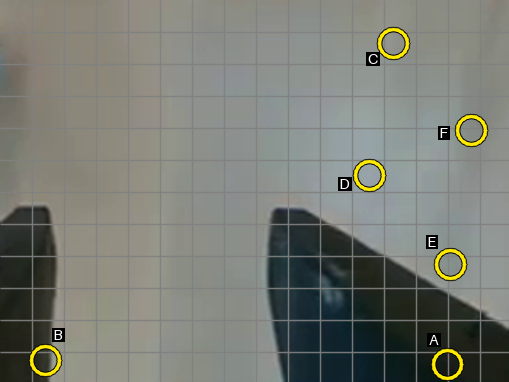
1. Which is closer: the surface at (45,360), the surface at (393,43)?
The surface at (45,360).
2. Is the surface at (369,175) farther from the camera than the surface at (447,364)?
Yes.
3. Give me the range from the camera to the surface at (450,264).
214 millimetres.
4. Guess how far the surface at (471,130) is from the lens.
198 millimetres.
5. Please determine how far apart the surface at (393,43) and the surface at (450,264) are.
57 millimetres.
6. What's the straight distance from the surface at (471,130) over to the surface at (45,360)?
130 millimetres.
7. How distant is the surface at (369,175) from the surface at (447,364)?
135 millimetres.
